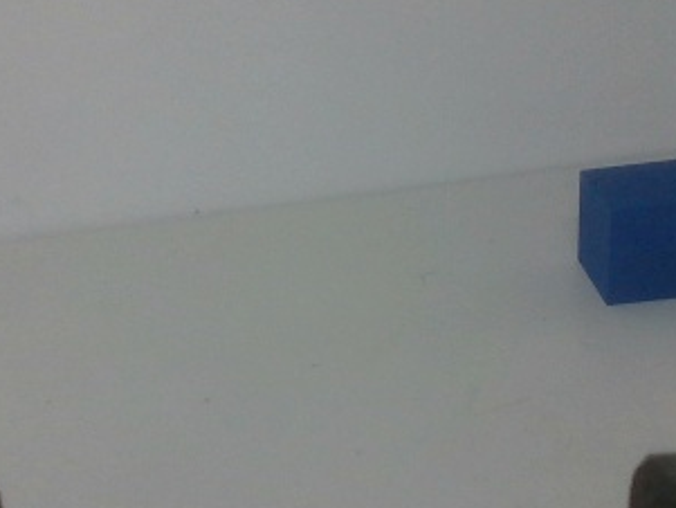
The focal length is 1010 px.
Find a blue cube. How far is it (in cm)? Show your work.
Position in the image: (650, 205)
Endpoints: (642, 165), (656, 297)
Span in pixels = √((656 - 642)² + (297 - 165)²) = 133 px
True span ≈ 6.7 cm
Distance from the camera = focal length × true span / span in pixels = 1010 × 6.7 / 133 = 50.9 cm
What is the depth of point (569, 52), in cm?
62.4
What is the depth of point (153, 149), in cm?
64.3
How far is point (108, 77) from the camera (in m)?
0.620
